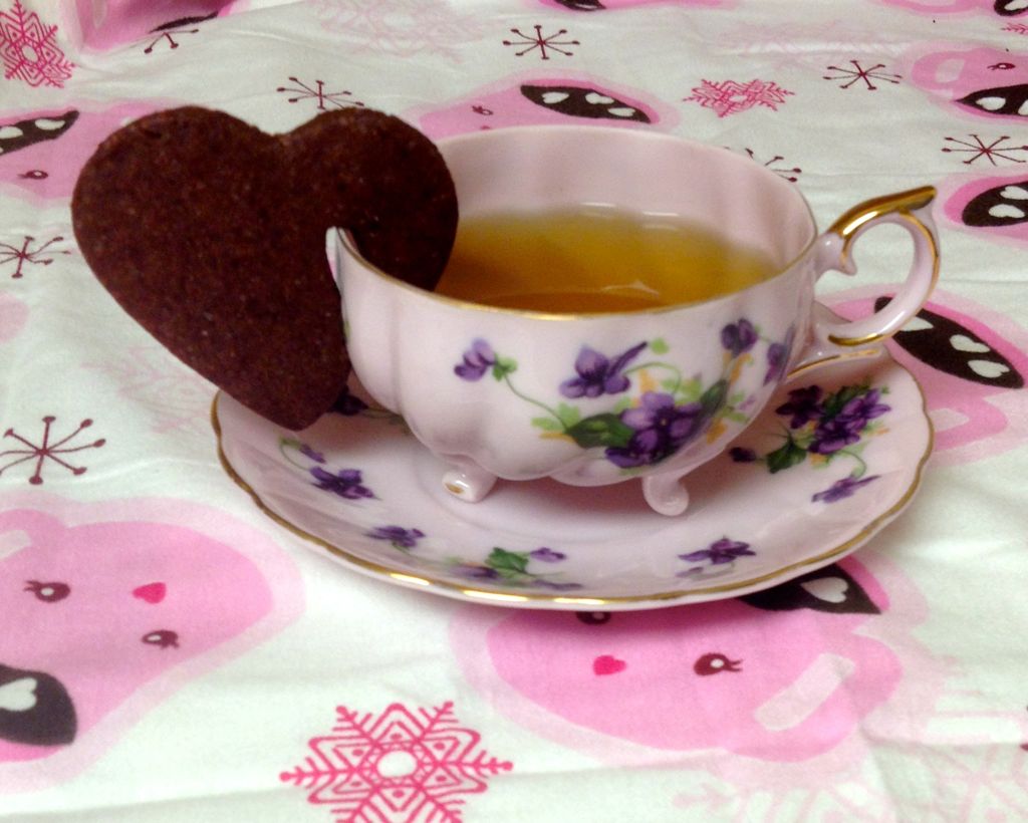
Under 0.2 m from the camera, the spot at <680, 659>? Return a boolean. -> False
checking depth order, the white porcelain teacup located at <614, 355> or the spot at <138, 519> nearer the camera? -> white porcelain teacup located at <614, 355>
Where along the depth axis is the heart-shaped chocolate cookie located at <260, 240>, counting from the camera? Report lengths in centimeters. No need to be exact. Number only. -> 34
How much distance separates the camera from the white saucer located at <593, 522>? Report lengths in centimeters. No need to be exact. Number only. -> 36
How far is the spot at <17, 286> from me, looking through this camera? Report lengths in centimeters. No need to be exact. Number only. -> 46
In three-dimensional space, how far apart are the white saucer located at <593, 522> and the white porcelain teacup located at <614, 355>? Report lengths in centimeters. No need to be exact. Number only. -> 5
